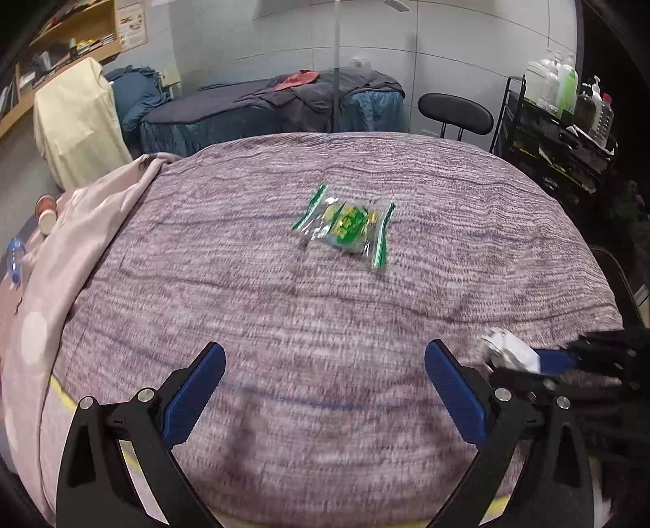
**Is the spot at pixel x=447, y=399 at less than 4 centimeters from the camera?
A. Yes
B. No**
B.

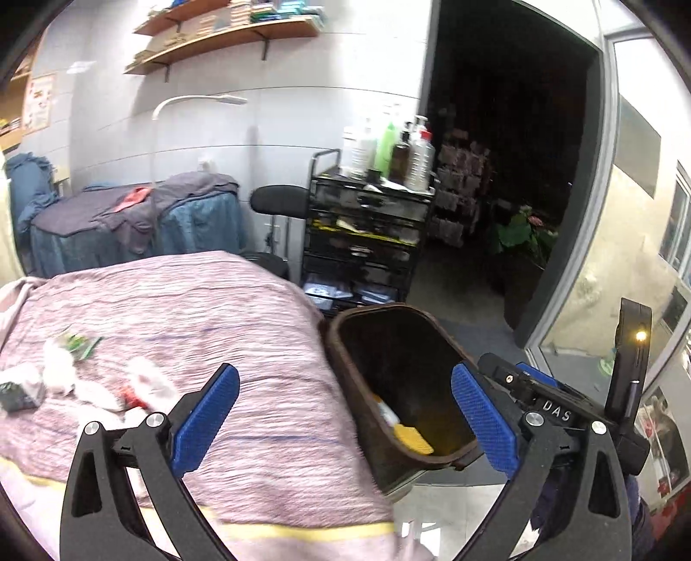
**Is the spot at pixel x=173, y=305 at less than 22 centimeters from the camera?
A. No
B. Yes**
A.

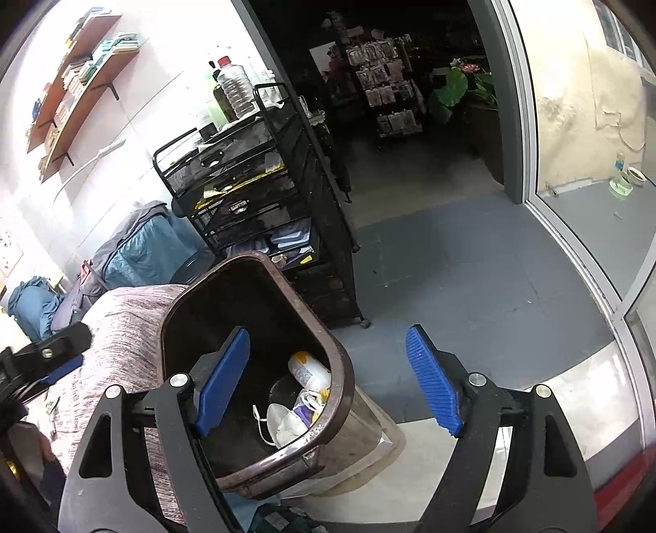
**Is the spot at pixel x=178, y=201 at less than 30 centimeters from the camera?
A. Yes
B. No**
B.

